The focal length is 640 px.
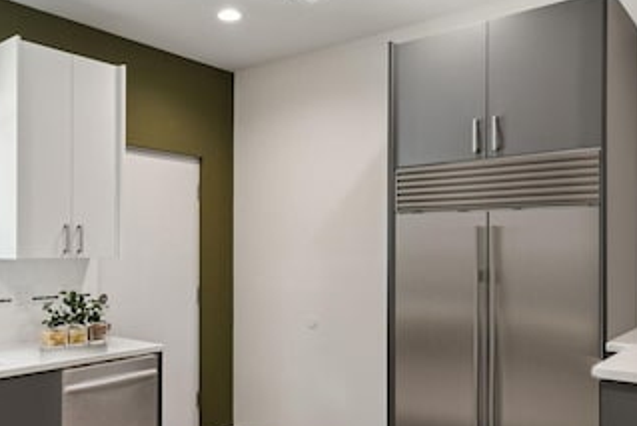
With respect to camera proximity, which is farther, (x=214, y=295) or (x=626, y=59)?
(x=214, y=295)

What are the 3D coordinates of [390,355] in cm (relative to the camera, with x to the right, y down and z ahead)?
(34, 71, 329)

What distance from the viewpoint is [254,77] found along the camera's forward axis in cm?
478

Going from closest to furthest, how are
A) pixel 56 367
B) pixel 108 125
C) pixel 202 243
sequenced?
pixel 56 367
pixel 108 125
pixel 202 243

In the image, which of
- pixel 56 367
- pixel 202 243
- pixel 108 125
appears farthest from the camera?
pixel 202 243

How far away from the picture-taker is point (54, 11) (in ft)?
11.5

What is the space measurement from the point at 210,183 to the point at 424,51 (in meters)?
1.98

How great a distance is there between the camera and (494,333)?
3003 millimetres

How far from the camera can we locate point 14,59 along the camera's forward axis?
299cm

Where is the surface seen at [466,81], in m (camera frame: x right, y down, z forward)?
(0.66, -0.60, 3.13)

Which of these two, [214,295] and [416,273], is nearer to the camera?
[416,273]

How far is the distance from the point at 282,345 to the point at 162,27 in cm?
227

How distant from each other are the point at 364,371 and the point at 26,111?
2.55 metres

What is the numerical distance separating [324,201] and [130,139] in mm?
1339

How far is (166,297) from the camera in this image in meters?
4.30

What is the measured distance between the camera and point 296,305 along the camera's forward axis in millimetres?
4469

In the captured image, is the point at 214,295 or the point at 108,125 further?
the point at 214,295

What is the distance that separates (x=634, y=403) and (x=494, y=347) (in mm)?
956

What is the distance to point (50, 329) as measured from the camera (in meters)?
3.11

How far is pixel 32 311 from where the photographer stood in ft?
11.0

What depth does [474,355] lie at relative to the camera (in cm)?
305

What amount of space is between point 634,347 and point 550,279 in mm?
416

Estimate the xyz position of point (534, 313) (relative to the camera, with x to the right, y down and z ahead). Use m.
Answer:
(0.90, 0.43, 2.92)
